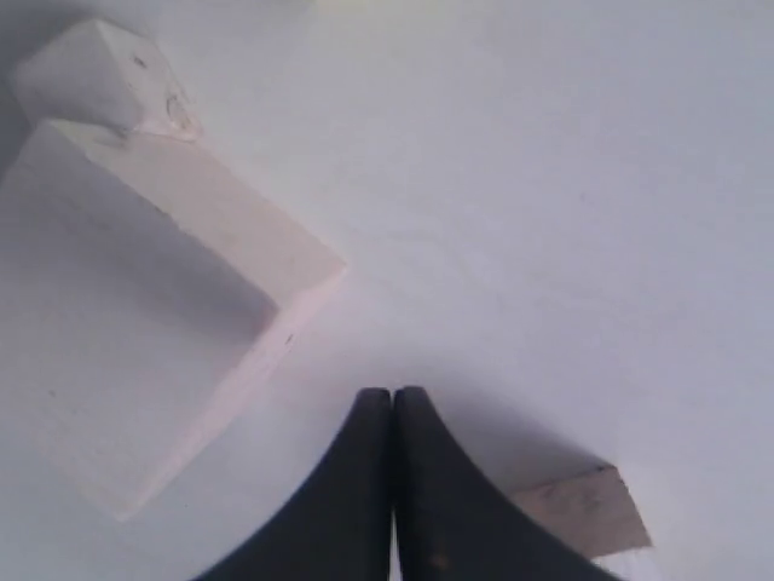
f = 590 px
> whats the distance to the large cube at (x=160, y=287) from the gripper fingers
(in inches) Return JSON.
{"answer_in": 2.8}
